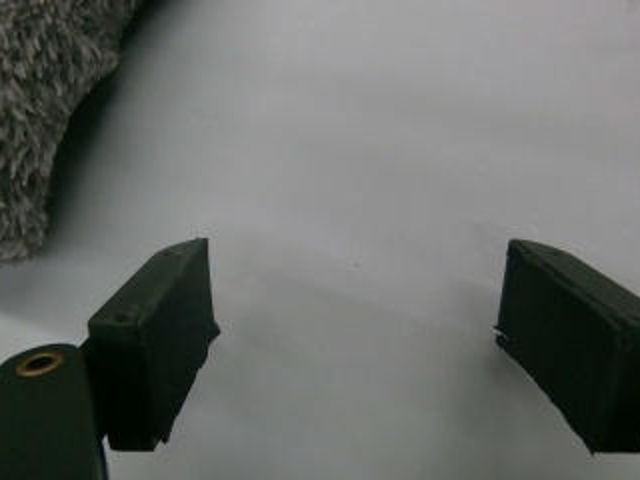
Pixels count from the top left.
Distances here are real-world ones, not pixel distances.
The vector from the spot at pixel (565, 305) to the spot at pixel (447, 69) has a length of 102 mm.
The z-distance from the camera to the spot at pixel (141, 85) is 156 mm.
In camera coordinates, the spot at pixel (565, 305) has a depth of 74 mm.
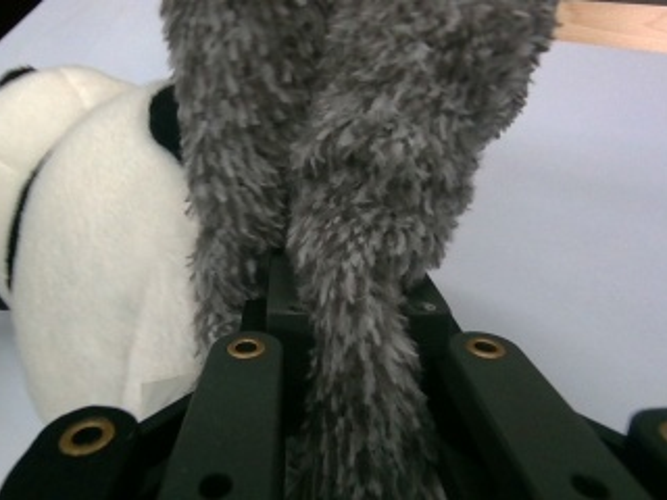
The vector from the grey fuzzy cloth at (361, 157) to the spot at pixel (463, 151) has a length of 19 mm.
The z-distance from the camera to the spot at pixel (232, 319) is 102 mm.
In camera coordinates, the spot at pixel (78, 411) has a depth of 59 mm.
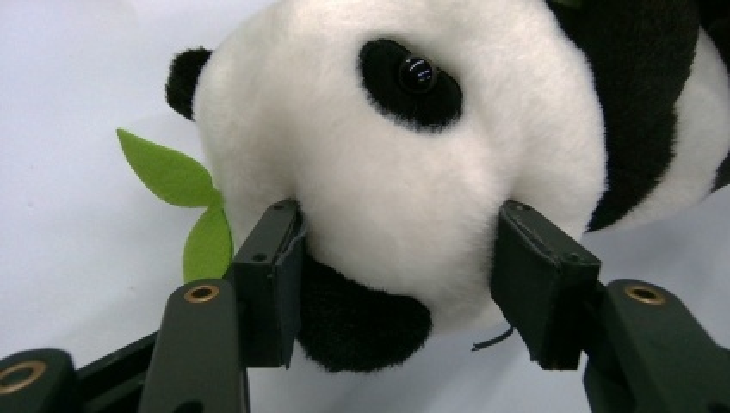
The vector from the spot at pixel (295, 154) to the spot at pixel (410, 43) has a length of 48 mm.
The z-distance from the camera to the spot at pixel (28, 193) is 156 mm.
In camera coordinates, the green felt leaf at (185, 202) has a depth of 152 mm.
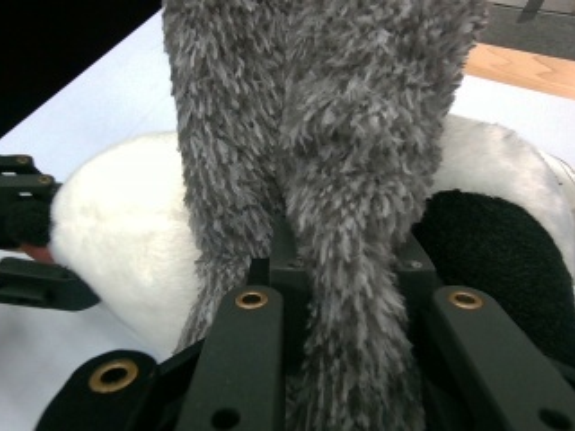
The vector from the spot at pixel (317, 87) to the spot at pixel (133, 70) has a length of 431 mm.
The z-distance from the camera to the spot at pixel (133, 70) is 452 mm.
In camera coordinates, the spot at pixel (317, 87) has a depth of 86 mm.
